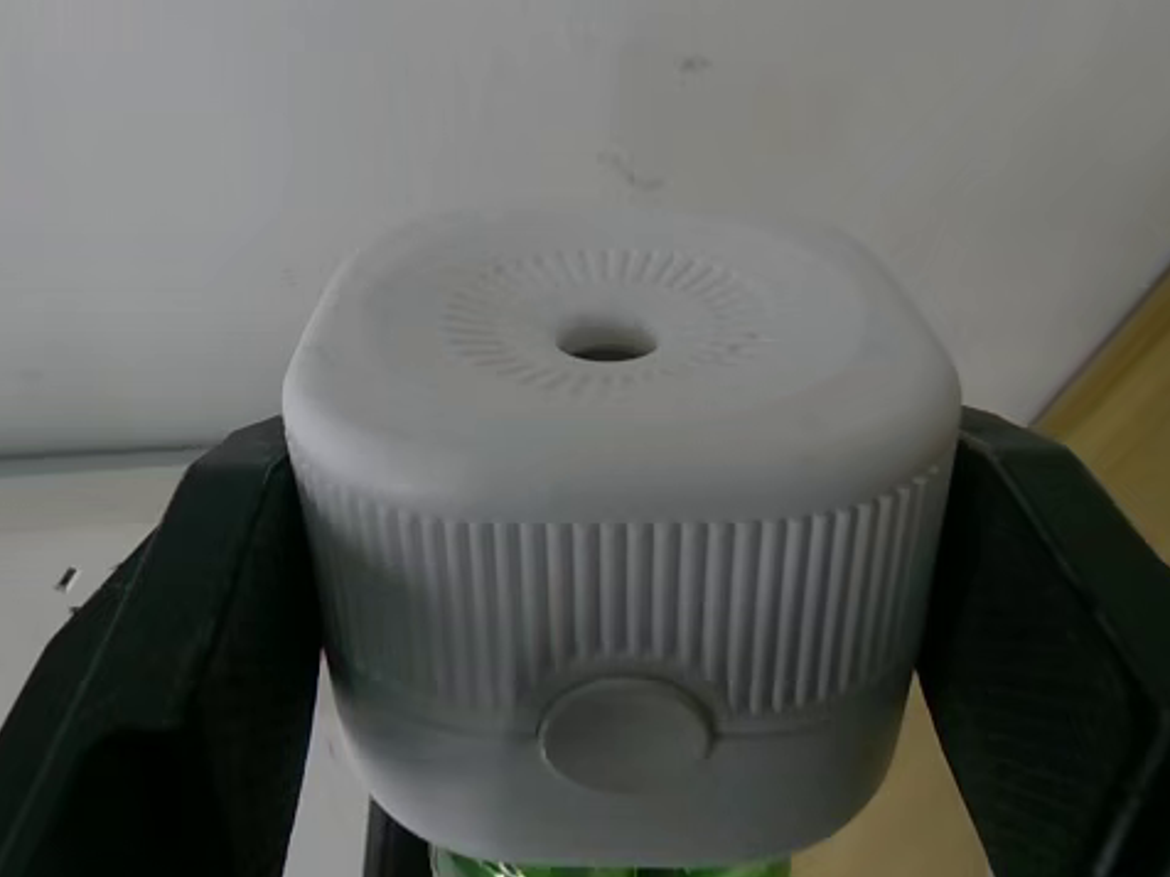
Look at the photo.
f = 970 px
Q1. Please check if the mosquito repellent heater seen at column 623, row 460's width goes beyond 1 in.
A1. yes

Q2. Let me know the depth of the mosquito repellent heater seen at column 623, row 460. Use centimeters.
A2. 6.7 cm

